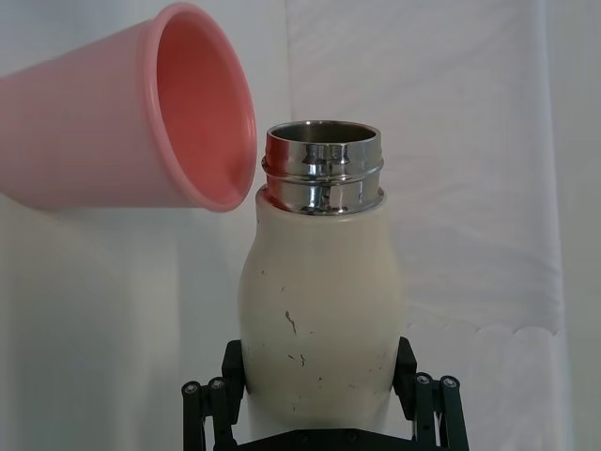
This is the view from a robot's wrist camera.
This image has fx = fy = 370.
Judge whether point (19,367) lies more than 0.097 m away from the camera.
Yep
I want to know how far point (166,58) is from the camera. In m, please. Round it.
Around 0.14 m
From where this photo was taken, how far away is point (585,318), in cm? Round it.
Around 41 cm
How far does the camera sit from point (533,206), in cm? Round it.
Around 41 cm
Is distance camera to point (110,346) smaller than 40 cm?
Yep
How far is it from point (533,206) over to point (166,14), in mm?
Around 423 mm
